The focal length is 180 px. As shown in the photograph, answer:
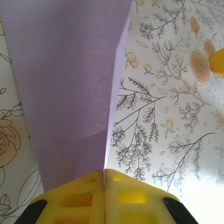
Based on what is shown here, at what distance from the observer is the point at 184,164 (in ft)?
0.563

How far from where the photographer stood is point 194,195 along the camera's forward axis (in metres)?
0.171

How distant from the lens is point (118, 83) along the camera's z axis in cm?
14.3

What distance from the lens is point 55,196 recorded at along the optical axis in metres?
0.065

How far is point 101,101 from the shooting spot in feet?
0.420

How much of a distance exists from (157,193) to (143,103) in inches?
3.77

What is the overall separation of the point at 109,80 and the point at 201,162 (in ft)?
0.417

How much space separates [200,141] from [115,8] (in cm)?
15.3

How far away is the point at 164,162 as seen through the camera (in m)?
0.157

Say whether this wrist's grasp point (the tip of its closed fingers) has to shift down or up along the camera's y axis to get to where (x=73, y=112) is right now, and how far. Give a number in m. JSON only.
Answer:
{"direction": "up", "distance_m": 0.034}

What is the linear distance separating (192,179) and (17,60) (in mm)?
176

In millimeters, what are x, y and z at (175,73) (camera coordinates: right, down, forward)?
(64, -39, 189)

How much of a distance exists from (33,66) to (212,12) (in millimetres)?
274

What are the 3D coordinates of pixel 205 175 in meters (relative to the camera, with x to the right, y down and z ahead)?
(0.094, 0.064, 0.187)

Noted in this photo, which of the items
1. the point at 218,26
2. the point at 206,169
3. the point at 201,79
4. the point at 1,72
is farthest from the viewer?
the point at 218,26

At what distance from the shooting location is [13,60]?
102 millimetres

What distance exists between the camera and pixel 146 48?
6.73 inches

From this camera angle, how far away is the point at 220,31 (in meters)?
0.271

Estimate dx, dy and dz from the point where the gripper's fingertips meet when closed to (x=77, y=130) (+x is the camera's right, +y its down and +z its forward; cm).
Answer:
(-1.8, -2.3, 2.0)

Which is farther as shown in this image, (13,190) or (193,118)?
(193,118)

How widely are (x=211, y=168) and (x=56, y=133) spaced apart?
0.170 metres

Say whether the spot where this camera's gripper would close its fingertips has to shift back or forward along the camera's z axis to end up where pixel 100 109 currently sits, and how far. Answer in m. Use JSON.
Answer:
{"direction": "forward", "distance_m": 0.033}

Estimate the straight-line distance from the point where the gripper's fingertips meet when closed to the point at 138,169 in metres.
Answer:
0.053

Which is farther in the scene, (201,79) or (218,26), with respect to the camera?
(218,26)

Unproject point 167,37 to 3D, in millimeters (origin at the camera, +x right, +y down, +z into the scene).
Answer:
(58, -78, 193)

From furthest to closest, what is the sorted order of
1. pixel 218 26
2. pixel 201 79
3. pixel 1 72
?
pixel 218 26 → pixel 201 79 → pixel 1 72

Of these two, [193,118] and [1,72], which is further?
[193,118]
